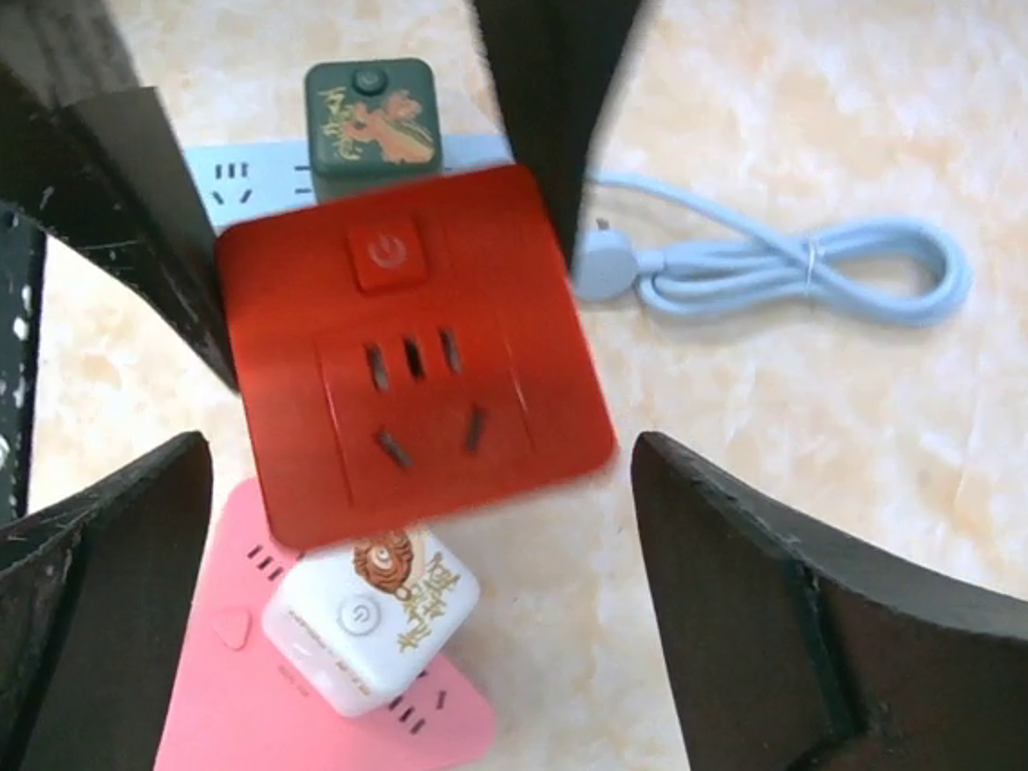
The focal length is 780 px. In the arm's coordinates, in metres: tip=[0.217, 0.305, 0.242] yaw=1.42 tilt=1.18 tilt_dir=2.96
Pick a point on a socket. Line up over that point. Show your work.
Socket: pixel (411, 347)
Spot straight below the gripper: (424, 450)
Offset right in the image: about -0.003 m
Offset up in the image: about 0.015 m
Image right, in the arm's axes = (cos(yaw), sin(yaw)) = (cos(1.42), sin(1.42)) = (0.150, 0.989)
Image up, in the arm's axes = (-sin(yaw), cos(yaw)) = (-0.989, 0.150)
Move = offset right * image right + offset up * image up = -0.003 * (0.150, 0.989) + 0.015 * (-0.989, 0.150) = (-0.015, -0.001) m
New position = tip + move = (0.217, 0.305) + (-0.015, -0.001) = (0.202, 0.304) m
Length of the move = sqrt((-0.015)^2 + (-0.001)^2) = 0.015 m
Already lined up (within 0.02 m)? 0.015 < 0.02, so yes
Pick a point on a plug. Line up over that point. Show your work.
Plug: pixel (604, 260)
Spot straight below the gripper: (424, 450)
Offset right in the image: about 0.100 m
Offset up in the image: about 0.129 m
Image right, in the arm's axes = (cos(yaw), sin(yaw)) = (cos(1.42), sin(1.42)) = (0.150, 0.989)
Image up, in the arm's axes = (-sin(yaw), cos(yaw)) = (-0.989, 0.150)
Move = offset right * image right + offset up * image up = 0.100 * (0.150, 0.989) + 0.129 * (-0.989, 0.150) = (-0.113, 0.118) m
New position = tip + move = (0.217, 0.305) + (-0.113, 0.118) = (0.104, 0.423) m
Length of the move = sqrt((-0.113)^2 + 0.118^2) = 0.163 m
Already lined up (within 0.02 m)? 0.163 >= 0.02, so no
